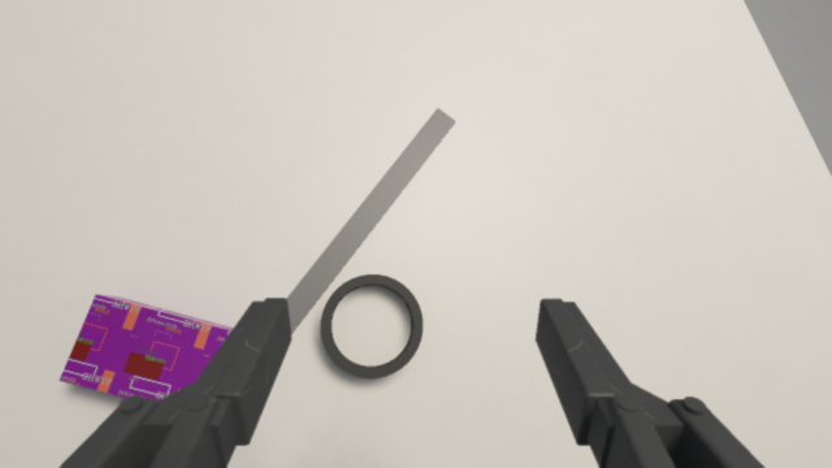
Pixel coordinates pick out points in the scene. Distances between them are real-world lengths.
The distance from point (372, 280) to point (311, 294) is 6.2 cm.
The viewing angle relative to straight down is 13 deg.
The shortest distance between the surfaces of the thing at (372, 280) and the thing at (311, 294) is 0.9 cm.
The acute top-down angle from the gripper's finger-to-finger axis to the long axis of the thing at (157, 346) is 15 deg.
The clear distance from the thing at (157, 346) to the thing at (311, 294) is 1.1 cm.
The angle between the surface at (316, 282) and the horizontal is 0 deg.
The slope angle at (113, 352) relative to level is 0 deg.
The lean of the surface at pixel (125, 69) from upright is 90 deg.
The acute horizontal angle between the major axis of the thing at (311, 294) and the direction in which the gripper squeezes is 54 deg.
